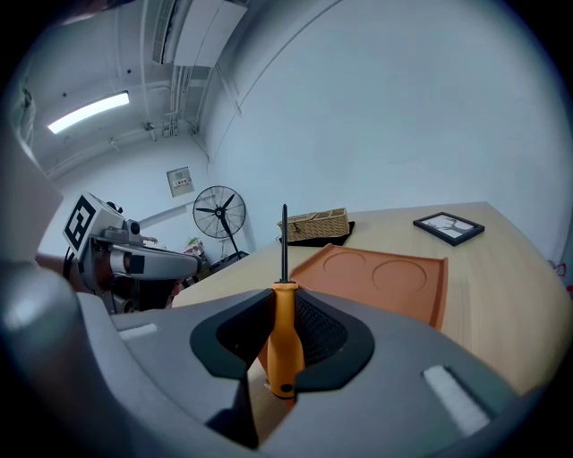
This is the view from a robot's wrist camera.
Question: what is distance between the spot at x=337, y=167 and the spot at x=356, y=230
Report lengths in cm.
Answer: 45.2 cm.

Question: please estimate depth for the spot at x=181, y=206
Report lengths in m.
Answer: 2.313 m.

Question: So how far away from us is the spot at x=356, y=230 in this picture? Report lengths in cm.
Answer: 53.7 cm.

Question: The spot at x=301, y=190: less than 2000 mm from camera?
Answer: Yes.

